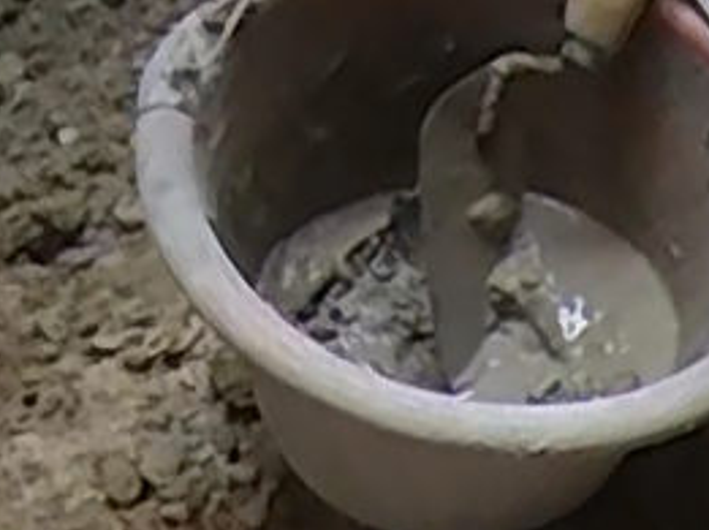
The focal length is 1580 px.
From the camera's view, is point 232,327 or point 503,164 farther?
point 503,164

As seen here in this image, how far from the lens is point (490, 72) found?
2.110 feet

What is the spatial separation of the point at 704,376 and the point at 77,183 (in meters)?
0.41

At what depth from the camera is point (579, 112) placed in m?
0.69

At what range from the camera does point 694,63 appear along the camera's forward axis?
0.63 metres

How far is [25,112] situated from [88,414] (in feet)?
0.76

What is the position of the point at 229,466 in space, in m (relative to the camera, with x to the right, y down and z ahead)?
(-0.054, 0.087, 0.686)

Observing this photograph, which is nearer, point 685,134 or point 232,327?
point 232,327

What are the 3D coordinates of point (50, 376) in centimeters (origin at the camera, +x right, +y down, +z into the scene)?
(-13.7, 5.1, 73.6)

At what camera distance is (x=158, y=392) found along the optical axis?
72.4cm

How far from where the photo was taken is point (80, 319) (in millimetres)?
756

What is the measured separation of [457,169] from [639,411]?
6.89 inches

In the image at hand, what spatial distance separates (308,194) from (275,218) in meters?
0.02

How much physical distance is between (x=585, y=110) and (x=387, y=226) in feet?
0.33

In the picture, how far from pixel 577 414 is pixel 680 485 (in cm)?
17.1

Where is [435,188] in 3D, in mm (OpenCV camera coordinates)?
(33, -30, 634)

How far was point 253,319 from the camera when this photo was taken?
19.90 inches

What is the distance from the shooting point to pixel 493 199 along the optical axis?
665 mm

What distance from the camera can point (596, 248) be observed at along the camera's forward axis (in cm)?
66.8

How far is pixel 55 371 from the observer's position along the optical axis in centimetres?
73.9
